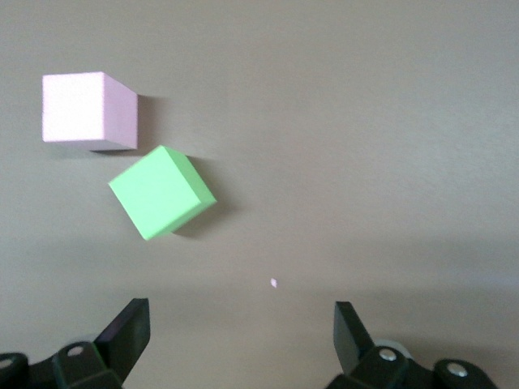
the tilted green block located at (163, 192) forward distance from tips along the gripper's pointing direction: 112 mm
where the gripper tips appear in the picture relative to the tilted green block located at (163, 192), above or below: below
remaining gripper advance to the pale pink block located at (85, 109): 123 mm
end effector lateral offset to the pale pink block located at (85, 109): 146 mm left
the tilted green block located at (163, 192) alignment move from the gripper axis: 75 mm left, 57 mm up
